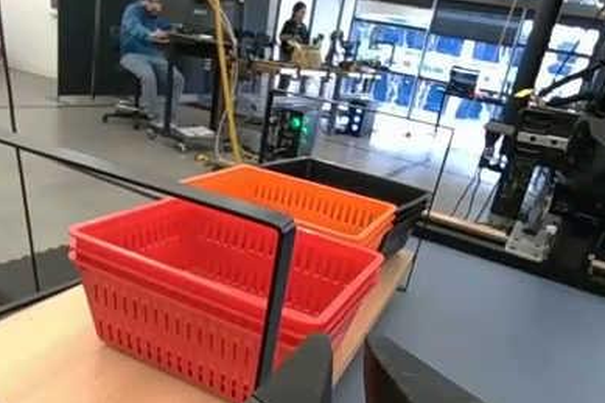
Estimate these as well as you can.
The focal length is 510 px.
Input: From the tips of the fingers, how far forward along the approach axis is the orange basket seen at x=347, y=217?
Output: 33.2 cm
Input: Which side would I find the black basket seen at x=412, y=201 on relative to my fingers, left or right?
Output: right
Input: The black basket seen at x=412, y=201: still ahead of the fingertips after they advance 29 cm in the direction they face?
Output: yep
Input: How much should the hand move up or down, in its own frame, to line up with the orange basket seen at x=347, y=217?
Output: down 5.0 cm
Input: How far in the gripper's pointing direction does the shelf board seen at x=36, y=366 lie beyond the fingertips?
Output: 14.7 cm
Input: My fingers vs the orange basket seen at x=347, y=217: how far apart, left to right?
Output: right 3.2 cm
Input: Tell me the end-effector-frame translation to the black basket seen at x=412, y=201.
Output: right 10.0 cm, down 4.8 cm and forward 38.6 cm
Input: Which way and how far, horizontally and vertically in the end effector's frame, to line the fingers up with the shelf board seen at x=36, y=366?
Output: left 15.6 cm and down 9.0 cm
